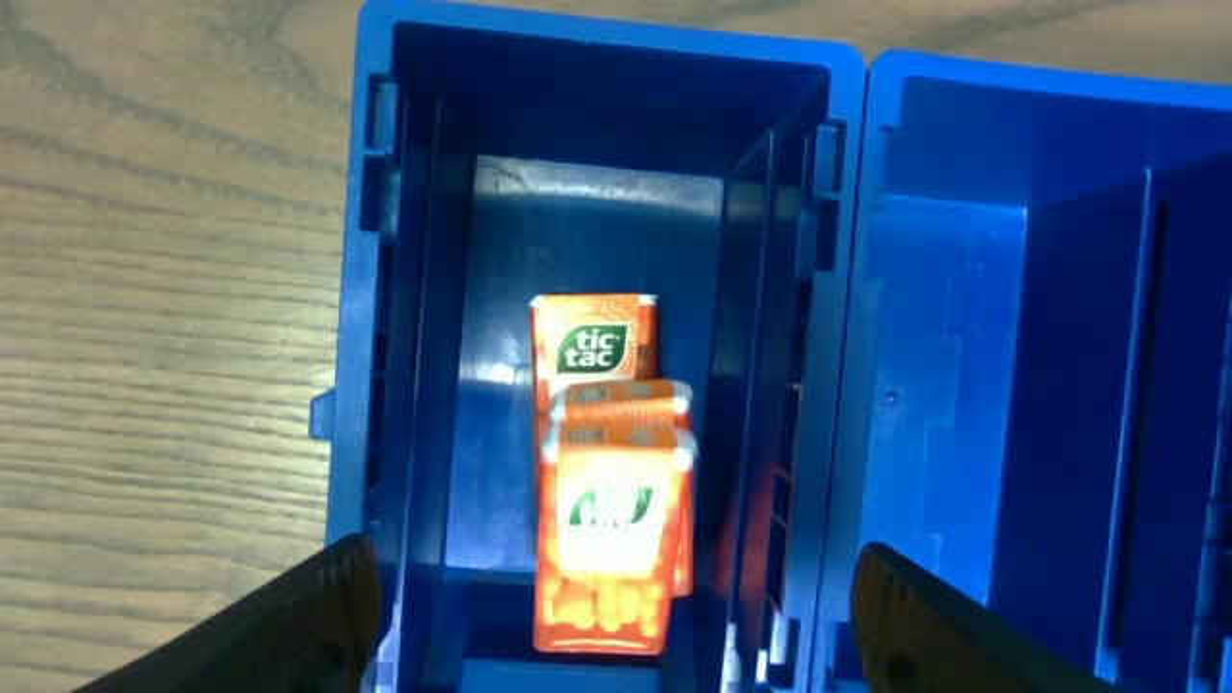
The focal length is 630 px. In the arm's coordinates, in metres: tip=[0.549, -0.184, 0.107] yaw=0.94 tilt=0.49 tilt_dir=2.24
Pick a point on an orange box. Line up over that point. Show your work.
Orange box: pixel (618, 468)
Going straight down, the gripper lands at: (587, 497)
Offset right in the picture: about 0.007 m
Offset up in the picture: about 0.007 m
Picture right, in the arm's axes = (cos(yaw), sin(yaw)) = (cos(0.94), sin(0.94)) = (0.590, 0.808)
Picture up, in the arm's axes = (-sin(yaw), cos(yaw)) = (-0.808, 0.590)
Move = offset right * picture right + offset up * picture up = 0.007 * (0.590, 0.808) + 0.007 * (-0.808, 0.590) = (-0.002, 0.010) m
Target = tip + move = (0.549, -0.184) + (-0.002, 0.010) = (0.547, -0.174) m
Distance to move = sqrt((-0.002)^2 + 0.010^2) = 0.010 m
Lined up before the move (within 0.02 m)? 0.010 < 0.02, so yes
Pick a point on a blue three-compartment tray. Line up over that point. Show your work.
Blue three-compartment tray: pixel (921, 233)
Going straight down, the gripper lands at: (587, 497)
Offset right in the picture: about 0.109 m
Offset up in the picture: about 0.075 m
Picture right, in the arm's axes = (cos(yaw), sin(yaw)) = (cos(0.94), sin(0.94)) = (0.590, 0.808)
Picture up, in the arm's axes = (-sin(yaw), cos(yaw)) = (-0.808, 0.590)
Move = offset right * picture right + offset up * picture up = 0.109 * (0.590, 0.808) + 0.075 * (-0.808, 0.590) = (0.004, 0.132) m
Target = tip + move = (0.549, -0.184) + (0.004, 0.132) = (0.553, -0.052) m
Distance to move = sqrt(0.004^2 + 0.132^2) = 0.132 m
Lined up before the move (within 0.02 m)? 0.132 >= 0.02, so no
